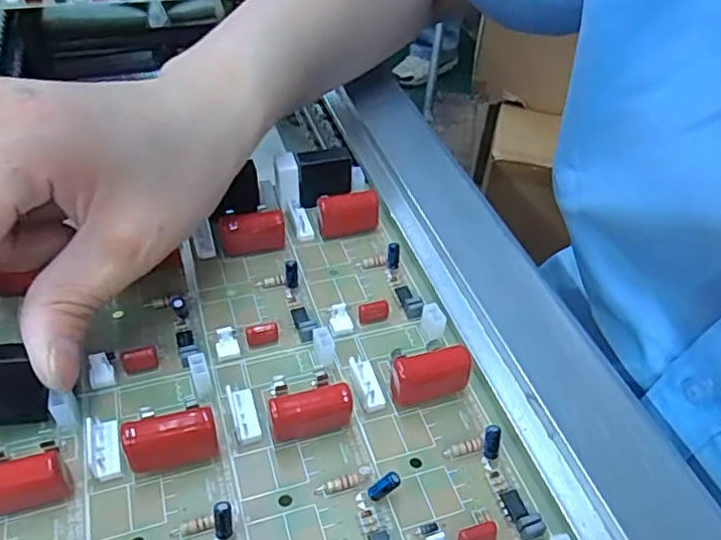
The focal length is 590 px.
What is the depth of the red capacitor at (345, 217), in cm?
26.8
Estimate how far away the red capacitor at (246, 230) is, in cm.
25.4
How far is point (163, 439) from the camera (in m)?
0.179
